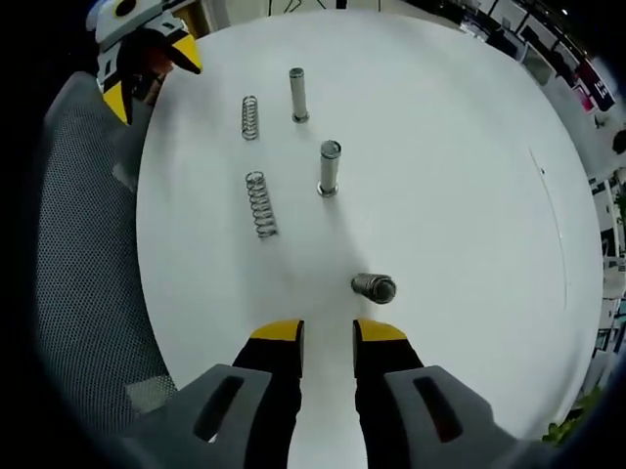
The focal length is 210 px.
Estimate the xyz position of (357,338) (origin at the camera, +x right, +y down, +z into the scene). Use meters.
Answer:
(0.017, 0.048, 0.085)

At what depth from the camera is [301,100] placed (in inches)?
6.04

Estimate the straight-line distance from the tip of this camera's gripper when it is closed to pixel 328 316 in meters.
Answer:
0.020

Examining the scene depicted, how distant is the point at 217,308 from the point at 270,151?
0.142 m

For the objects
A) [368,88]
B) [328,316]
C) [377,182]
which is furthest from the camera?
[368,88]

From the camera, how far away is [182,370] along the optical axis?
129 millimetres

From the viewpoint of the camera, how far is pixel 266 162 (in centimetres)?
17.1

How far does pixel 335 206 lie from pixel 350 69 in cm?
19.4

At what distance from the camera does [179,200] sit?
0.535 ft

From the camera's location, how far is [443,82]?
211mm

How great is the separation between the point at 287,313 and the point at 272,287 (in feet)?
0.073

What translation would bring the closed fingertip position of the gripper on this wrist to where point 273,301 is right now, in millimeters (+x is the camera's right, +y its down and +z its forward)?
(-40, -10, 22)

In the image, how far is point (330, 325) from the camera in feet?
0.473

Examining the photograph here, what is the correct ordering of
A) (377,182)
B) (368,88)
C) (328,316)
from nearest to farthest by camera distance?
1. (328,316)
2. (377,182)
3. (368,88)

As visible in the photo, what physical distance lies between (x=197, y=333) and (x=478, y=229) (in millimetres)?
279

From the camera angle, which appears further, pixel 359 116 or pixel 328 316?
pixel 359 116

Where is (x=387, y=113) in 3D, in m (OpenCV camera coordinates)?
(0.072, -0.127, 0.187)

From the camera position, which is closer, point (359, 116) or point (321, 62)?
point (359, 116)

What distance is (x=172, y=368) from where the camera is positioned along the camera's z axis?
0.129 m

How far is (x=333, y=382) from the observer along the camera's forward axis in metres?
0.134

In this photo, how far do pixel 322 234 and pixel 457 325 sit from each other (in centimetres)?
14.8

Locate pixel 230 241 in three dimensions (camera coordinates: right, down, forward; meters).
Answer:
(-0.073, 0.007, 0.156)

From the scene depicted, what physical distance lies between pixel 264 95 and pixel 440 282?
0.855ft

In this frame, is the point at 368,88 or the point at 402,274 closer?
the point at 402,274

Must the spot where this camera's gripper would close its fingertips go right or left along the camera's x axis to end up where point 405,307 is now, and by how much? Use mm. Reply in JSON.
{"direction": "right", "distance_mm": 63}

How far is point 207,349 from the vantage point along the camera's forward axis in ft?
0.448

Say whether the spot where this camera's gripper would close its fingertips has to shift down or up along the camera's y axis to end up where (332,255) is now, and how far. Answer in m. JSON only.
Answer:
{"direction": "up", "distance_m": 0.045}
